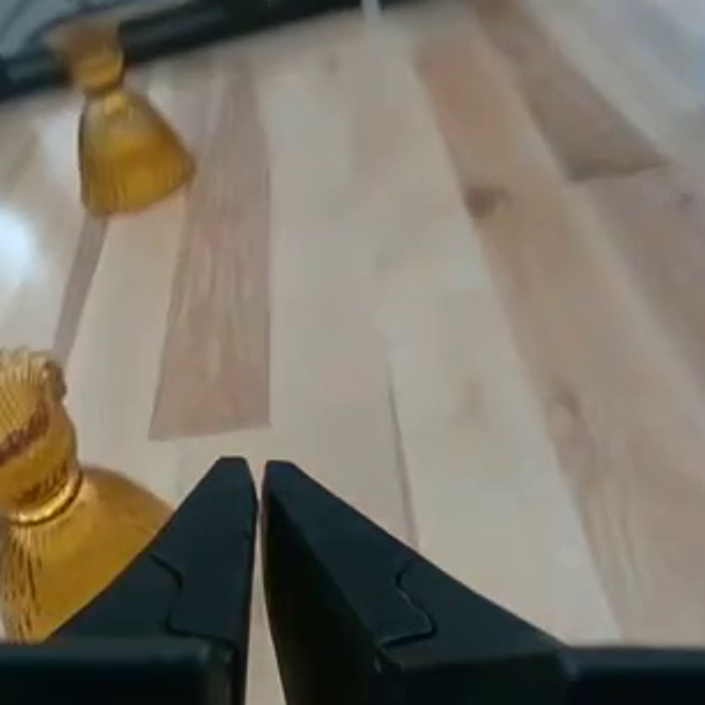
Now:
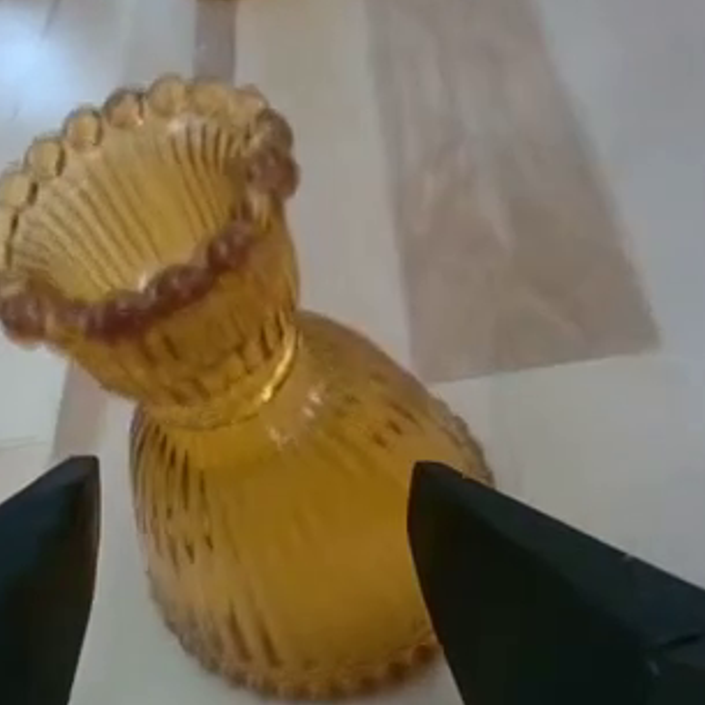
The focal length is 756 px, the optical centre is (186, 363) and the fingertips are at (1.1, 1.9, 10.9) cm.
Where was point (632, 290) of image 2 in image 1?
[266, 398]
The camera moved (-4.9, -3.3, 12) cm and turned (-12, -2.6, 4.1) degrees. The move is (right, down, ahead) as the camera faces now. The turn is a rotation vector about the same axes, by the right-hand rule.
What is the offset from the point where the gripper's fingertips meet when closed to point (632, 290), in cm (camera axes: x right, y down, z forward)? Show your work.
In image 1: (266, 398)
Lens distortion: small
Corrected for the turn = (266, 398) rotated by (12, 2.6, -4.1) degrees = (299, 231)
Parallax in x = 299 − 632 = -333 px
Pixels from centre = 299 − 186 = 113 px
Depth = (focal length × move right − pixels from centre × move ahead) / parallax = (756 × (-4.9) − 113 × 12) / (-333) = (-3704.4 − 1356) / (-333) = -5060.4 / (-333) = 15.2 cm
Right of the camera = (x − centre x) × depth / focal length = (632 − 186) × 15.2 / 756 = 9.0 cm
Down from the camera = (y − centre y) × depth / focal length = (290 − 363) × 15.2 / 756 = -1.5 cm
Offset = (right, down, depth) − fingertips = (9.0, -1.5, 15.2) − (1.1, 1.9, 10.9) = (7.9, -3.4, 4.3) cm
Between the fingers? no
